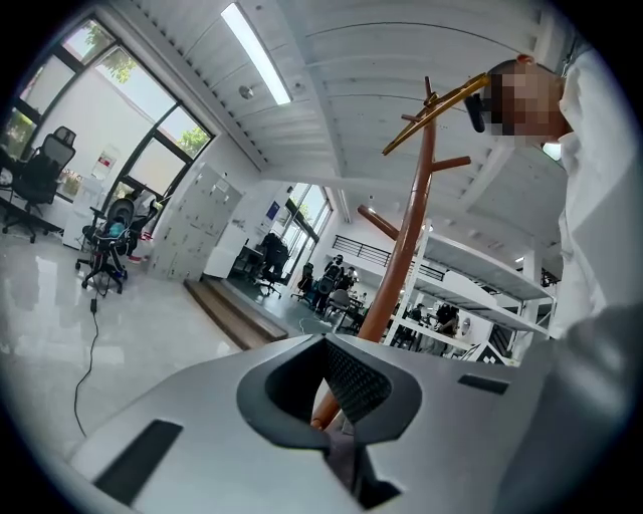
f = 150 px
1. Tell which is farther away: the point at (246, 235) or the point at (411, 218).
The point at (246, 235)
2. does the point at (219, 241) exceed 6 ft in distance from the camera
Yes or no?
Yes
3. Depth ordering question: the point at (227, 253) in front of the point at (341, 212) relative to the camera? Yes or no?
Yes
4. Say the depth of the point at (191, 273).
7.0 ft
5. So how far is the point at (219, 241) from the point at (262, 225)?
5.0 ft
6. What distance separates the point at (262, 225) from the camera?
12.6 ft
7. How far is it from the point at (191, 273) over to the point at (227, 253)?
2.5 ft
